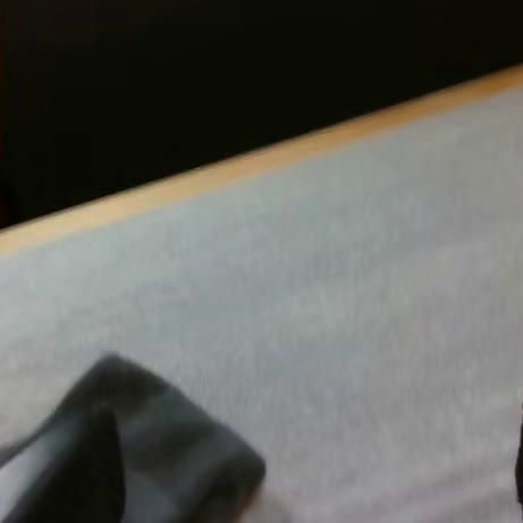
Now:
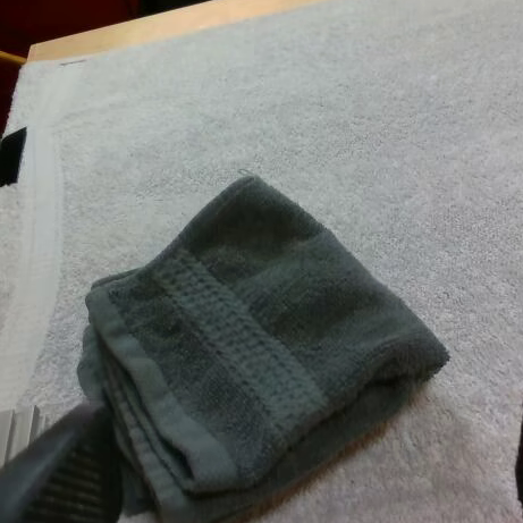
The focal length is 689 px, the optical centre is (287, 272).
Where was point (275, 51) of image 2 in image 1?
[125, 249]
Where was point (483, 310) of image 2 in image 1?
[297, 427]
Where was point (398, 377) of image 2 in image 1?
[231, 486]
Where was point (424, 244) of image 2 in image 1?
[251, 385]
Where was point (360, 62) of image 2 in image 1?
[193, 252]
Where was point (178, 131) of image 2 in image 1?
[49, 322]
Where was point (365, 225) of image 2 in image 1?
[206, 377]
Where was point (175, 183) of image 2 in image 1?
[49, 365]
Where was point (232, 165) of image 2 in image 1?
[95, 344]
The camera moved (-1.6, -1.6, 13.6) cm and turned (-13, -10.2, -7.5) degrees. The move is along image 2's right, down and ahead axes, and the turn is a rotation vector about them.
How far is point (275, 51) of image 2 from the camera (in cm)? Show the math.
Match in image 1: (125, 249)
Lens distortion: small
Corrected for the turn = (125, 249) rotated by (13, 10.2, 7.5) degrees = (262, 78)
Parallax in y = 78 - 51 = 27 px
Pixels from centre = 78 - 272 = -194 px
Depth = (focal length * move down - pixels from centre * move ahead) / parallax = (689 * (-1.6) - (-194) * 13.6) / 27 = (-1102.4 - (-2638.4)) / 27 = 1536 / 27 = 56.9 cm
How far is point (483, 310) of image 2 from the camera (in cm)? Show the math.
Match in image 1: (297, 427)
Lens distortion: small
Corrected for the turn = (297, 427) rotated by (13, 10.2, 7.5) degrees = (410, 277)
Parallax in x = 410 - 483 = -73 px
Pixels from centre = 410 - 287 = 123 px
Depth = (focal length * move right - pixels from centre * move ahead) / parallax = (689 * (-1.6) - 123 * 13.6) / (-73) = (-1102.4 - 1672.8) / (-73) = -2775.2 / (-73) = 38.0 cm
